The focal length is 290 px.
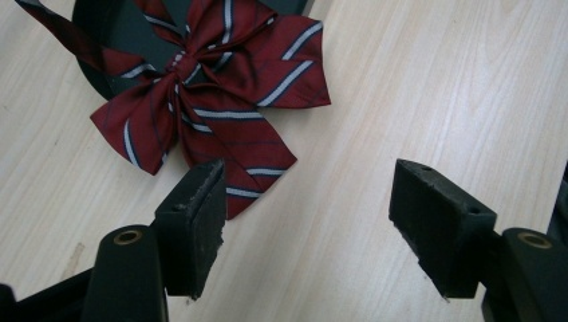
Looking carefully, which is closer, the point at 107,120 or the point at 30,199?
the point at 107,120

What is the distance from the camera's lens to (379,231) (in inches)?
7.72

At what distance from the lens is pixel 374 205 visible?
0.652 ft

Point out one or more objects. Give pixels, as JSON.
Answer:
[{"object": "bow tie", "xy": [206, 101]}]

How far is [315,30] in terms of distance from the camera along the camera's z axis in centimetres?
19.2

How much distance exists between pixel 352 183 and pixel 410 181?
11.2 centimetres

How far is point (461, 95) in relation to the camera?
20.8 centimetres

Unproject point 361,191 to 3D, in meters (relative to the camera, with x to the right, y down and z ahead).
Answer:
(0.053, 0.021, 0.201)

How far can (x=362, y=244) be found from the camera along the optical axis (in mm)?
195

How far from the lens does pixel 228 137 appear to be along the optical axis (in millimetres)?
184

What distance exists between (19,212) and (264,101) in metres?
0.198

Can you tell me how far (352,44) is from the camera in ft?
0.715

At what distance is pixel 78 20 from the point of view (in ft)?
0.659

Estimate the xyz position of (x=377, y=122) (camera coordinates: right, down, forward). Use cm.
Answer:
(6.6, -2.7, 20.8)

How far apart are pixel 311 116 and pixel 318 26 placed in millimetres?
60

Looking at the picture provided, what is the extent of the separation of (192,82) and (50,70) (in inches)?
5.51

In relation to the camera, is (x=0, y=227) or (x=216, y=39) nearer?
(x=216, y=39)

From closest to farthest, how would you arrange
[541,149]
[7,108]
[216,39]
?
[216,39] → [541,149] → [7,108]
